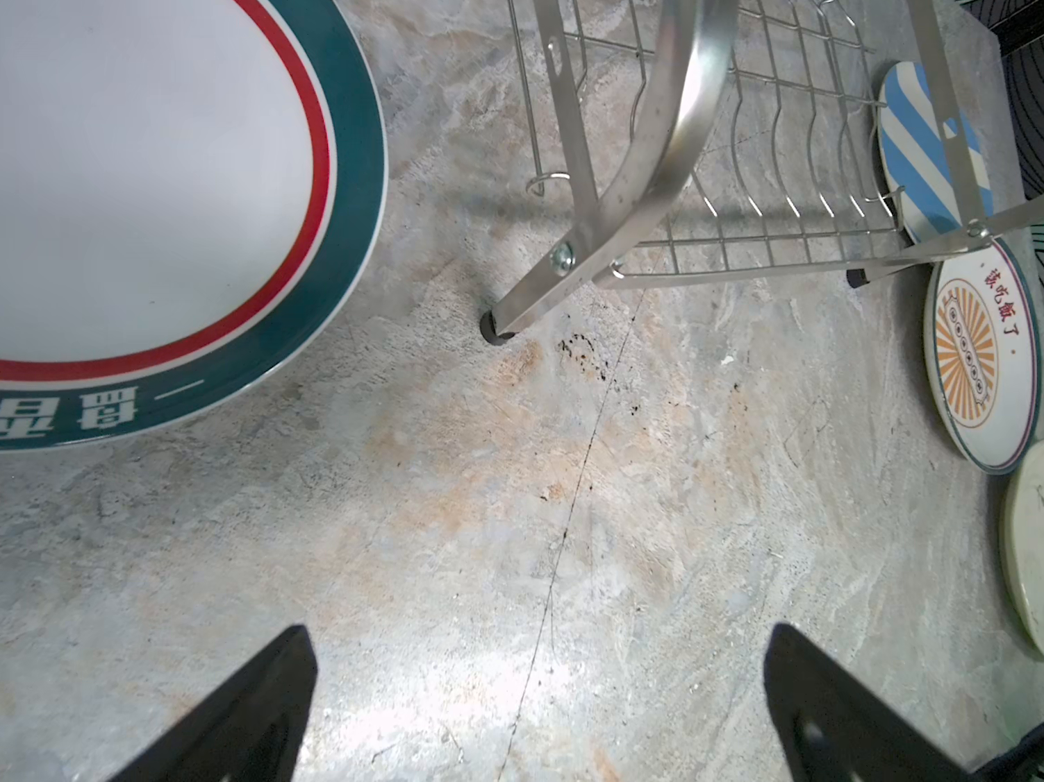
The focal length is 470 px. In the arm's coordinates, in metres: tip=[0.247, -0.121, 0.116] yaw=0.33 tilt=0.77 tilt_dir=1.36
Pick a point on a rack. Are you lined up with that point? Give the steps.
Rack: at (685, 43)
Going straight down, the gripper lands at: (415, 555)
Gap right in the picture ≈ 0.018 m
Gap up in the picture ≈ 0.111 m
Picture right, in the arm's axes = (cos(yaw), sin(yaw)) = (cos(0.33), sin(0.33)) = (0.946, 0.324)
Picture up, in the arm's axes = (-sin(yaw), cos(yaw)) = (-0.324, 0.946)
Move = gap right * picture right + gap up * picture up = 0.018 * (0.946, 0.324) + 0.111 * (-0.324, 0.946) = (-0.019, 0.111) m
New position = tip + move = (0.247, -0.121) + (-0.019, 0.111) = (0.228, -0.010) m
Distance to move = sqrt((-0.019)^2 + 0.111^2) = 0.113 m
Lined up (within 0.02 m)? 0.113 >= 0.02, so no
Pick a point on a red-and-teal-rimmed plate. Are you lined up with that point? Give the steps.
Red-and-teal-rimmed plate: at (134, 147)
Going straight down, the gripper lands at: (415, 555)
Gap right in the picture ≈ -0.104 m
Gap up in the picture ≈ 0.136 m
Picture right, in the arm's axes = (cos(yaw), sin(yaw)) = (cos(0.33), sin(0.33)) = (0.946, 0.324)
Picture up, in the arm's axes = (-sin(yaw), cos(yaw)) = (-0.324, 0.946)
Move = gap right * picture right + gap up * picture up = -0.104 * (0.946, 0.324) + 0.136 * (-0.324, 0.946) = (-0.142, 0.095) m
New position = tip + move = (0.247, -0.121) + (-0.142, 0.095) = (0.105, -0.026) m
Distance to move = sqrt((-0.142)^2 + 0.095^2) = 0.171 m
Lined up (within 0.02 m)? 0.171 >= 0.02, so no
